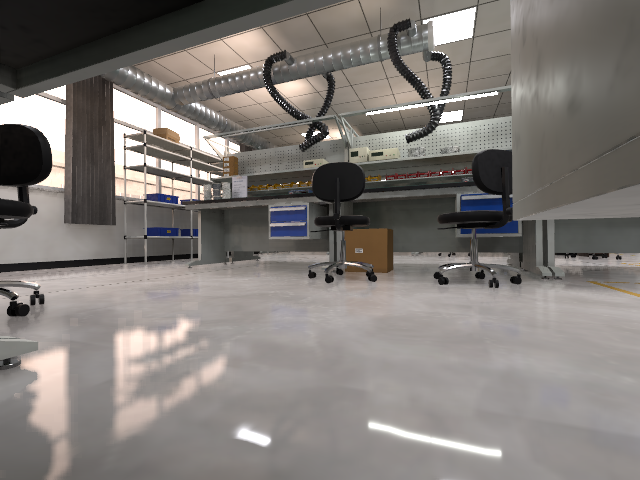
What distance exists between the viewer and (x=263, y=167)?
13.651ft

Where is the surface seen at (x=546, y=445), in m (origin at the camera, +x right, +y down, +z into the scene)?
(0.335, 0.304, 0.468)

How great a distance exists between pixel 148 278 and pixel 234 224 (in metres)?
1.644

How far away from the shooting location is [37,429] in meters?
0.519

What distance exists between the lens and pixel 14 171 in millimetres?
1537

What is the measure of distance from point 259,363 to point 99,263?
456.0 centimetres

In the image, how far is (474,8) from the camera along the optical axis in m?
3.543

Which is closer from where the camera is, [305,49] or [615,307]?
[615,307]

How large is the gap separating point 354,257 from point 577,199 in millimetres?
2898

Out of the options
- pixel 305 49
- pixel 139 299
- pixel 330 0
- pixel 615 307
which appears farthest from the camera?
pixel 305 49

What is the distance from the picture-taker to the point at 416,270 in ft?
10.527

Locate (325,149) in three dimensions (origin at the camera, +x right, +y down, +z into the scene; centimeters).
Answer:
(6.7, -109.7, 383.7)

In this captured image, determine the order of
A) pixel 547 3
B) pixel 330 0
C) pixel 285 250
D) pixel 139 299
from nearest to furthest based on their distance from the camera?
pixel 547 3
pixel 330 0
pixel 139 299
pixel 285 250

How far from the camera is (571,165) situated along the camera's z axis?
221 millimetres

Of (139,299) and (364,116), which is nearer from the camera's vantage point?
(139,299)

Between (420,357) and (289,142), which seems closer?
(420,357)

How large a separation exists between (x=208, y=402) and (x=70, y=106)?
481.2 cm

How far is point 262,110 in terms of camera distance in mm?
6261

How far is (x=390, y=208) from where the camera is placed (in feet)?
11.331

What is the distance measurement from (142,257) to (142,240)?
266 millimetres

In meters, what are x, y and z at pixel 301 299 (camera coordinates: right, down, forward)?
(-0.097, 0.312, 1.661)

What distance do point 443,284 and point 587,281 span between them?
1088 mm

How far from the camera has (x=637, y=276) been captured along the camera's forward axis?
2.543 metres
